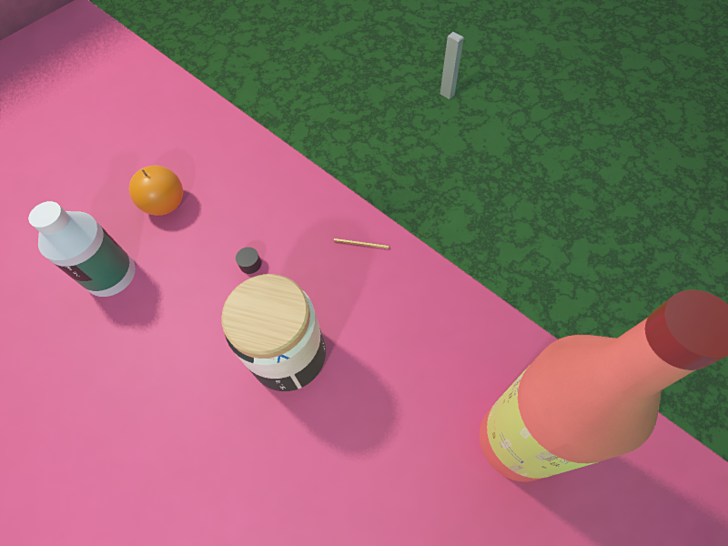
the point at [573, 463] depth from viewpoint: 12.4 inches
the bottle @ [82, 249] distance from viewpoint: 18.8 inches
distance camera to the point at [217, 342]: 20.4 inches
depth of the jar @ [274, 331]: 15.6 inches
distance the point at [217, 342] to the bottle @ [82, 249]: 6.5 inches
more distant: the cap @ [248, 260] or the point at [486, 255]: the point at [486, 255]
